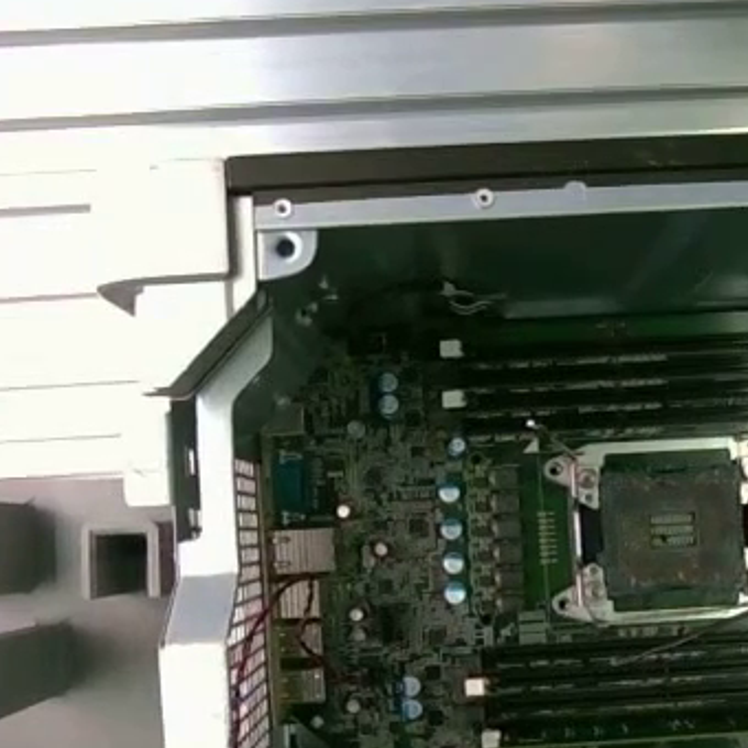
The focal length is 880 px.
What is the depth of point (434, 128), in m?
0.388
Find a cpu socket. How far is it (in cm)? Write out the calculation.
Location: (678, 537)
Edges: (662, 440), (670, 620)
Size in pixels = √((670 - 662)² + (620 - 440)²) = 180 px
True size ≈ 7.5 cm
Depth = focal length × true size / size in pixels = 880 × 7.5 / 180 = 36.7 cm
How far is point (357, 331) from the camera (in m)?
0.358
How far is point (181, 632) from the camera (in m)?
0.212
